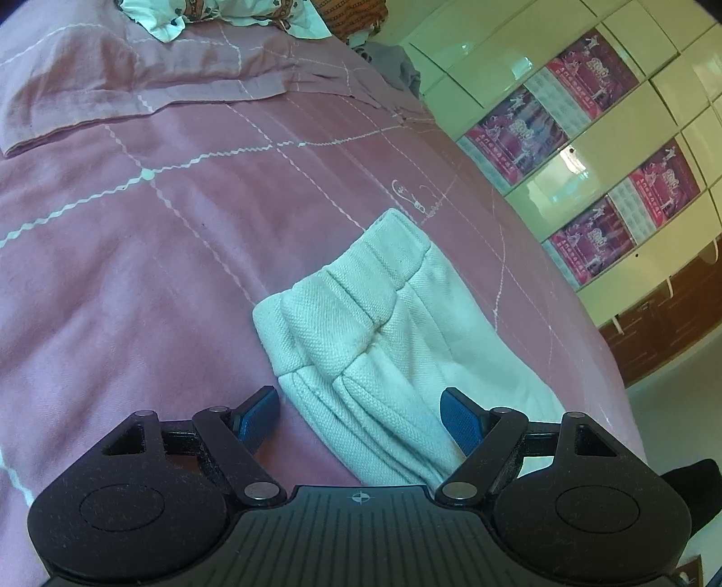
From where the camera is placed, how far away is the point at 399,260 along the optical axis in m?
0.205

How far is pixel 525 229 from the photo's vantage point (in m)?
1.134

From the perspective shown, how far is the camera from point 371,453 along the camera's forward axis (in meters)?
0.136

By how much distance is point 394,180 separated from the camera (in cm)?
42.6

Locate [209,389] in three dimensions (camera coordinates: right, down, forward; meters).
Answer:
(-0.063, 0.031, 0.129)

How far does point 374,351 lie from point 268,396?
50mm

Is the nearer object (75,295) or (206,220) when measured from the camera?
(75,295)

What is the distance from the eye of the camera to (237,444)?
79 mm

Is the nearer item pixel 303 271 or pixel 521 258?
pixel 303 271

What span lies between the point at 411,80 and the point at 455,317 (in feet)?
3.704

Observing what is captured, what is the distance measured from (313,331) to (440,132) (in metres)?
1.204

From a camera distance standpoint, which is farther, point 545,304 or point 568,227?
point 568,227

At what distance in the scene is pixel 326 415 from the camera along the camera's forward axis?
0.456ft

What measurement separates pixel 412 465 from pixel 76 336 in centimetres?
15.1

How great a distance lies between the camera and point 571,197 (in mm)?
1551

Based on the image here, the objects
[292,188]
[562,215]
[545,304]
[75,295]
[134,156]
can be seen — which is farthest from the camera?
[562,215]

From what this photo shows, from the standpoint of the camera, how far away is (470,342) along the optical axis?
244 mm

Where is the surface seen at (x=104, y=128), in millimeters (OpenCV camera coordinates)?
(-167, -120, 147)

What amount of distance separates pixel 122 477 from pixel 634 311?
306.7cm

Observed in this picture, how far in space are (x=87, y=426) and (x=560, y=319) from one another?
809mm

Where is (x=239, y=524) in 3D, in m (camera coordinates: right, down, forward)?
(-0.022, 0.038, 0.050)

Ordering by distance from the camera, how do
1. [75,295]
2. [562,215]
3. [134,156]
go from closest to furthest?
1. [75,295]
2. [134,156]
3. [562,215]

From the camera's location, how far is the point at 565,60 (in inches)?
44.97
